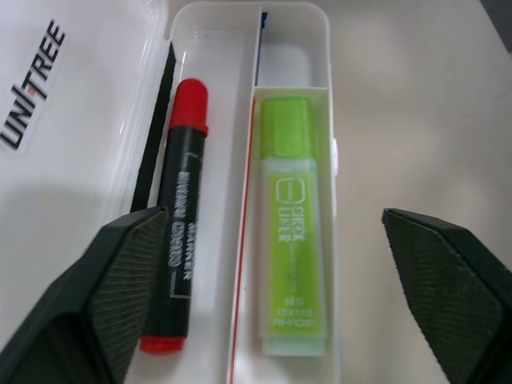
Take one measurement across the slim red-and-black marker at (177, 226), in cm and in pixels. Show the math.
Actual span: about 12.2 cm
Endpoints: (162, 354), (195, 79)
Span in the image = sqrt((195 - 162)^2 + (354 - 79)^2) = 277 px
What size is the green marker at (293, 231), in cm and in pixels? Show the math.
Actual span: about 11.0 cm
Endpoints: (293, 98), (293, 355)
Span in the image = 355 - 98 = 257 px
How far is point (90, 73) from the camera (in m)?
0.127
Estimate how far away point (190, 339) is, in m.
0.122
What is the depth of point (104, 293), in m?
0.061
